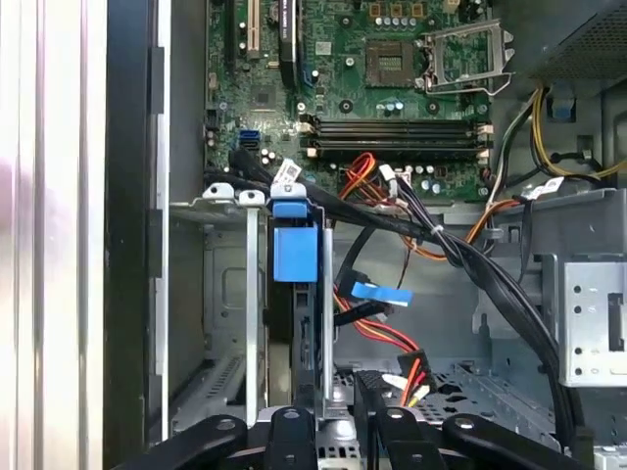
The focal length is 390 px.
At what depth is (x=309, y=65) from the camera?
33.2 centimetres

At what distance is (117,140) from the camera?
173 mm

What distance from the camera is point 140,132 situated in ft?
0.570

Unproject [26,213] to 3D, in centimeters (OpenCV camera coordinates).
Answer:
(-25.5, -2.3, 34.6)

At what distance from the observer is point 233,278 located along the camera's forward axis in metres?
0.342

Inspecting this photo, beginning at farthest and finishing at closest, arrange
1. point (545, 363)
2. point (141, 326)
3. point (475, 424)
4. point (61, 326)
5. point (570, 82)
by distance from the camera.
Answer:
point (61, 326) > point (570, 82) > point (545, 363) > point (141, 326) > point (475, 424)

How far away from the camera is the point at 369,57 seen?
13.11 inches

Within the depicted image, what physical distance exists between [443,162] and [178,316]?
0.801 feet

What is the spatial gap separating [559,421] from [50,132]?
1.443 feet

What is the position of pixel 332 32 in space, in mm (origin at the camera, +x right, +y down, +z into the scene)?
(19, -179, 335)

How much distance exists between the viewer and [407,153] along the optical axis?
0.309 metres

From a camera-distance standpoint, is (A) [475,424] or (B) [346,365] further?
(B) [346,365]

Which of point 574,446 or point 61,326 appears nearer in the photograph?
point 574,446

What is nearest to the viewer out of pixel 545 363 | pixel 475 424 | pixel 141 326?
pixel 475 424

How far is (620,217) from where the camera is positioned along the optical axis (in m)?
0.196

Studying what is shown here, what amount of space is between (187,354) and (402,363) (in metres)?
0.150

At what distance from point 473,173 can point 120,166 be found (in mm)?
278

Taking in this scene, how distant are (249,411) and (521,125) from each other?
308mm

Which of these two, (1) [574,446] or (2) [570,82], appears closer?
(1) [574,446]

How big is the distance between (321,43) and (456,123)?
0.134 metres

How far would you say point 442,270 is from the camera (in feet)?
1.144

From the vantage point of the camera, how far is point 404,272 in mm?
346

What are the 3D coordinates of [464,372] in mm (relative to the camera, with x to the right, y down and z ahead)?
(123, 107, 311)
